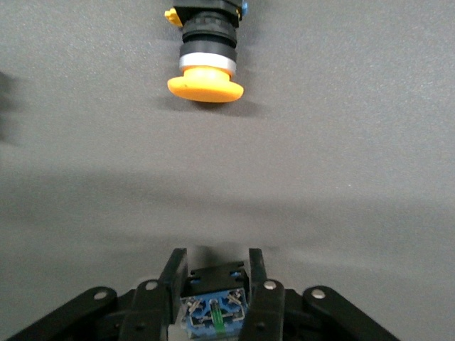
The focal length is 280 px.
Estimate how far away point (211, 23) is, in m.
0.131
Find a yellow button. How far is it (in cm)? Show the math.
Pixel: (209, 84)
Endpoints: (168, 81), (241, 87)
Size in the image = √((241 - 168)² + (87 - 81)²) = 73 px
Real size ≈ 3.7 cm
Depth = focal length · real size / size in the image = 280 · 3.7 / 73 = 14.2 cm
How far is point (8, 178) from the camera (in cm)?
17.1
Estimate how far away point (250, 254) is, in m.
0.151
